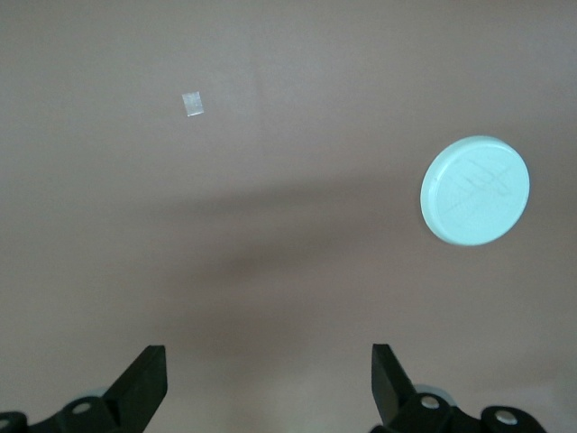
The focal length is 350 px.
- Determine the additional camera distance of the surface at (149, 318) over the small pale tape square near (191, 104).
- 0.077 metres.
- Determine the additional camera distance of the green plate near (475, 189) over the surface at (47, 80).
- 0.085 metres.
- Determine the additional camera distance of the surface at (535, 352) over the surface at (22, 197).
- 0.161 metres.
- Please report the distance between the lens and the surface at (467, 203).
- 0.562 metres.
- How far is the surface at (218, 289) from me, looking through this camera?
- 0.573 metres.
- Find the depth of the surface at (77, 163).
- 0.504 metres.
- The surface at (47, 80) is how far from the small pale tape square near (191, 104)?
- 0.194 metres.
